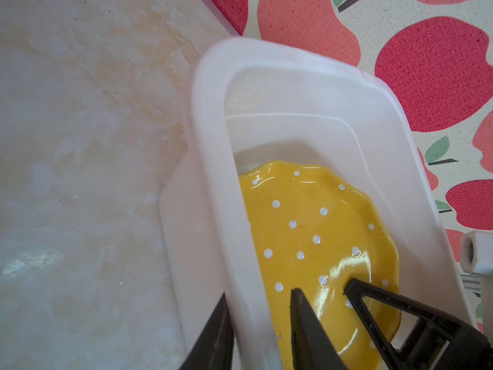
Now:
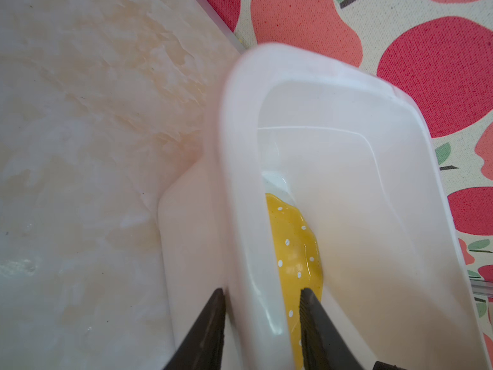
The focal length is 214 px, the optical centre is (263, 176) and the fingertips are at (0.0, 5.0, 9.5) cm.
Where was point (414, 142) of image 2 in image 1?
[391, 124]
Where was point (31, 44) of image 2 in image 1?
[76, 49]
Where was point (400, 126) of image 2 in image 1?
[376, 109]
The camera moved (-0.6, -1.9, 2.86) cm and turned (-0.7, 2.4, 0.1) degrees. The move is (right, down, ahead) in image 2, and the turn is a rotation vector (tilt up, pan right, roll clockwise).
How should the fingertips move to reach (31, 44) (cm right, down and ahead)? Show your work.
Match in image 1: (76, 49)
Lens distortion: small
With the camera's turn undone = (76, 49) rotated by (0.7, -2.4, -0.1) degrees = (58, 41)
Disparity in x = 58 - 31 = 27 px
Pixels from centre = 58 - 263 = -205 px
Depth = (focal length × move right - pixels from centre × move ahead) / disparity = (214 × (-0.6) - (-205) × 2.86) / 27 = (-128.4 - (-586.3)) / 27 = 457.9 / 27 = 17.0 cm
Right of the camera ≈ -18.5 cm
Down from the camera ≈ -9.9 cm
Offset = (right, down, depth) - fingertips = (-18.5, -9.9, 17.0) - (0.0, 5.0, 9.5) = (-18.5, -14.9, 7.5) cm
Between the fingers? no
